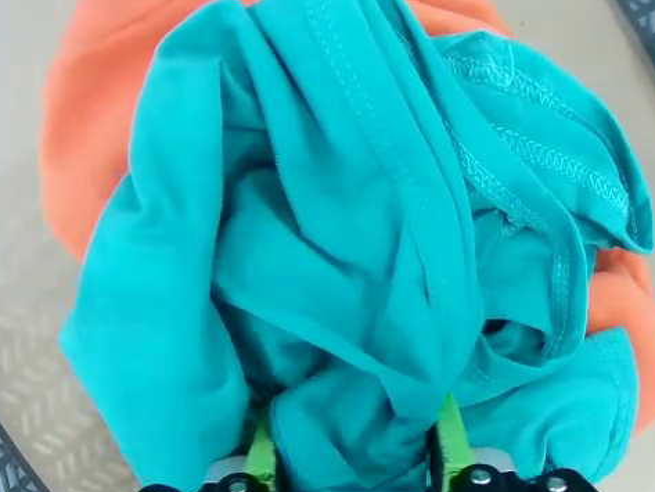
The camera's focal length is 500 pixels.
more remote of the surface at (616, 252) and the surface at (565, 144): The surface at (616, 252).
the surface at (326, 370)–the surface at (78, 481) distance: 22.4 cm.
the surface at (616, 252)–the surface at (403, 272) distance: 9.6 cm.
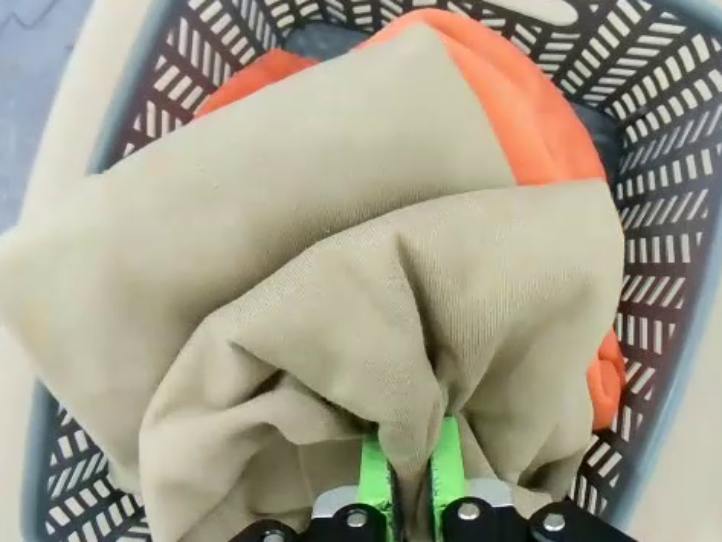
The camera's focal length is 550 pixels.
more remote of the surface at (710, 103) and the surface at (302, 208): The surface at (710, 103).
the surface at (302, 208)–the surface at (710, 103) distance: 16.9 cm.
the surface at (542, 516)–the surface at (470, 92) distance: 10.7 cm.
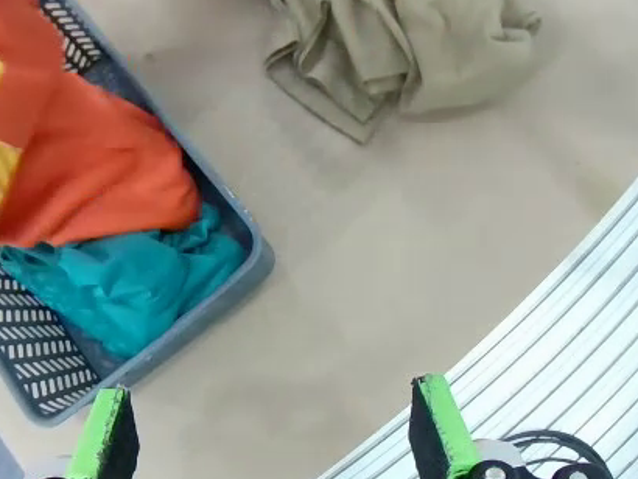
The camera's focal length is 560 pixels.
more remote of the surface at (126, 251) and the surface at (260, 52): The surface at (260, 52).
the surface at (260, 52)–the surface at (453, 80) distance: 18.9 cm.
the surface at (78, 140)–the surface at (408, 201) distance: 27.6 cm.
